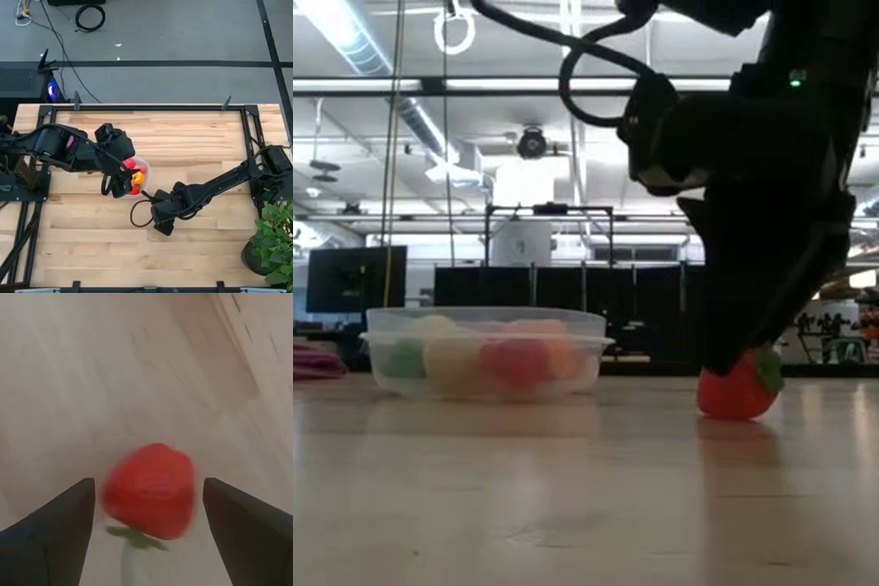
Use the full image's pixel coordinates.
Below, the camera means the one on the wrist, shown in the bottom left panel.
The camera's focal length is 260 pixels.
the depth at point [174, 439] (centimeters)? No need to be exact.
Approximately 13 cm
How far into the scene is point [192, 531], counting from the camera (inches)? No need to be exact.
Approximately 5 in
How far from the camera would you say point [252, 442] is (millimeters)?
Approximately 137 mm
